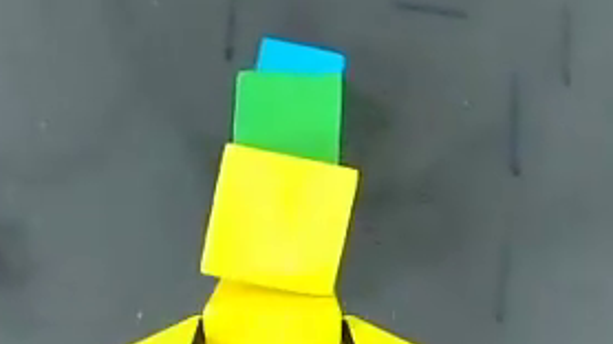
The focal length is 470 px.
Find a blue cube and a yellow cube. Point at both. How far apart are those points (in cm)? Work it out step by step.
Blue cube: at (283, 58), depth ≈ 16.0 cm
Yellow cube: at (278, 226), depth ≈ 10.2 cm
Offset in the image plane ≈ 4.9 cm
Depth offset = 16.0 − 10.2 = 5.8 cm
Straight-line distance = √(offset in the image plane² + depth offset²) = √(4.9² + 5.8²) = 7.6 cm
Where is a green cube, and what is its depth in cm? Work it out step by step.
Location: (287, 113)
Opposite edges: (234, 114), (340, 118)
Span in the image = √((340 − 234)² + (118 − 114)²) = 106 px
Real span ≈ 3.0 cm
Distance from the camera = focal length × real span ÷ span in the image = 470 × 3.0 ÷ 106 = 13.3 cm
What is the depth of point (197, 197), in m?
0.186
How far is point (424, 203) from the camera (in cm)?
19.3
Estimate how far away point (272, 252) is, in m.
0.101
